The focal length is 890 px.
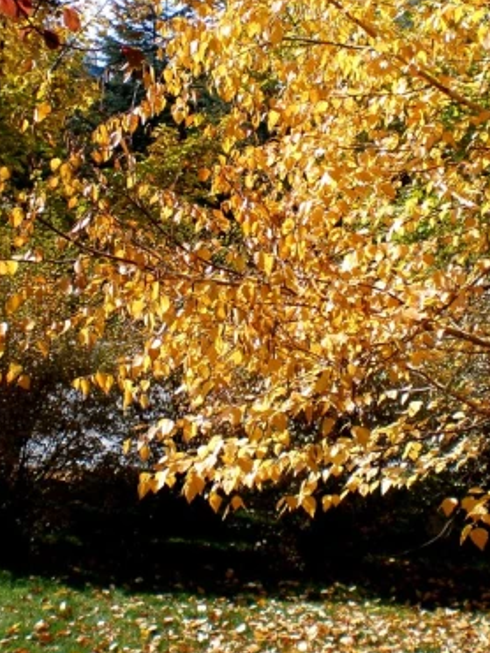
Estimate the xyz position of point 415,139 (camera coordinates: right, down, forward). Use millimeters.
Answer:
(754, -827, 3855)

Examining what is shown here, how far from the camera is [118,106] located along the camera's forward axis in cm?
2280

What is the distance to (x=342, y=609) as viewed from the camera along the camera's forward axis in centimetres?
842

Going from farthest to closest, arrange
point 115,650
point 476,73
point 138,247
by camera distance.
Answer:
point 115,650 > point 476,73 > point 138,247

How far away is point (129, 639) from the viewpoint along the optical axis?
7163mm

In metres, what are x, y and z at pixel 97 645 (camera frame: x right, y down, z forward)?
(-1.06, 2.29, 6.91)

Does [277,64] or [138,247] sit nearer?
[138,247]

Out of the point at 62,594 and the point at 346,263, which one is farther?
the point at 62,594

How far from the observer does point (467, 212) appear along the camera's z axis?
4177 mm

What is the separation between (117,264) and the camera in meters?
3.69

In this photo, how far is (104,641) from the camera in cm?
704

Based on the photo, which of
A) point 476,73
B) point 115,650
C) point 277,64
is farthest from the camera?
point 115,650

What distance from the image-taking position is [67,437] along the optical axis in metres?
9.88

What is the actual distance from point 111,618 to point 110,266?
4.94m

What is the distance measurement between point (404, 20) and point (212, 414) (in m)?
4.23

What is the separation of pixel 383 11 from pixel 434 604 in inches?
242

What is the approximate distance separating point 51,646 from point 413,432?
3698 mm

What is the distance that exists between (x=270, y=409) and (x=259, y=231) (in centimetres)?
76

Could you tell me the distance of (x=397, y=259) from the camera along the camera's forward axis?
167 inches

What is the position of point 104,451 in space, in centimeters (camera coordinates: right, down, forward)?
(-152, 134, 1013)

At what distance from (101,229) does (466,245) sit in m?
2.18

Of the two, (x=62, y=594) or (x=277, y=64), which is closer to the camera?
(x=277, y=64)

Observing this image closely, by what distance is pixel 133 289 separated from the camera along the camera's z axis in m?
3.64
